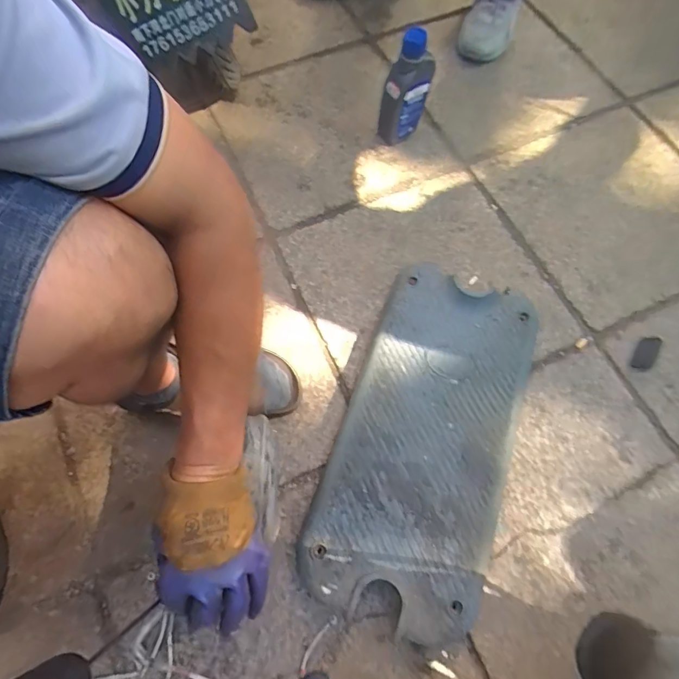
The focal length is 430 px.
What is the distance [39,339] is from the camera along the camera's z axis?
0.205 metres

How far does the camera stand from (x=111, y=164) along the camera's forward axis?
219mm

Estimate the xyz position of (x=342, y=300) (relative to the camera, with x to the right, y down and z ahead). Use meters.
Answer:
(0.005, -0.067, 0.739)

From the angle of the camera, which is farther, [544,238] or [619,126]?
[619,126]

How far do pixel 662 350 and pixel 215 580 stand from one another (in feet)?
2.431

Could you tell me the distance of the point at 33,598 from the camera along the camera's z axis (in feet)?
1.846

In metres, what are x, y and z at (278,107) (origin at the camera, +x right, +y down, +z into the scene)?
(-0.124, -0.474, 0.890)

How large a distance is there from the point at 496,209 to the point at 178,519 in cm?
73.6

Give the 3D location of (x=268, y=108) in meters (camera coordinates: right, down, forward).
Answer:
(-0.148, -0.478, 0.899)

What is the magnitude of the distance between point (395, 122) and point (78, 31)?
0.712 metres

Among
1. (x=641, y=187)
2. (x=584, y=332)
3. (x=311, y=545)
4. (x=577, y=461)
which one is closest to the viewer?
(x=311, y=545)

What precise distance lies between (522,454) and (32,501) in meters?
0.707

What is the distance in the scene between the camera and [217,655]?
21.62 inches

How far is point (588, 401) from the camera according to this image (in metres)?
0.679

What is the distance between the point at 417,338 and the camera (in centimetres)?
67.5

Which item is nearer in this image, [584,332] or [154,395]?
[154,395]

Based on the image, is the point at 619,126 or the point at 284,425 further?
the point at 619,126

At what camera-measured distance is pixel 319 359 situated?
697 millimetres

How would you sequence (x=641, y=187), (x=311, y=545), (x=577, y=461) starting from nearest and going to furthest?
(x=311, y=545) < (x=577, y=461) < (x=641, y=187)

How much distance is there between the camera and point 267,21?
0.995 m

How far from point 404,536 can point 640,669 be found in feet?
0.861

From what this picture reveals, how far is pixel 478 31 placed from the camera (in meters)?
1.027

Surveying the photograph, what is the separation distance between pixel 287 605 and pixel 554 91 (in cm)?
118.4
